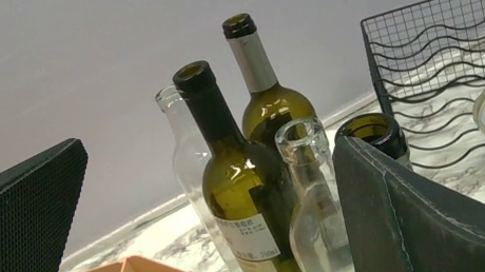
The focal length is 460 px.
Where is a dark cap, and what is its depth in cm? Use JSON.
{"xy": [194, 79], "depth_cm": 32.7}
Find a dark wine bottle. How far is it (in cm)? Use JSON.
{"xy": [277, 105], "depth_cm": 41.9}
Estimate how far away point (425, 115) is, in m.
0.661
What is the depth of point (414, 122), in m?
0.656
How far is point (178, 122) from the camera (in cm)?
42.2
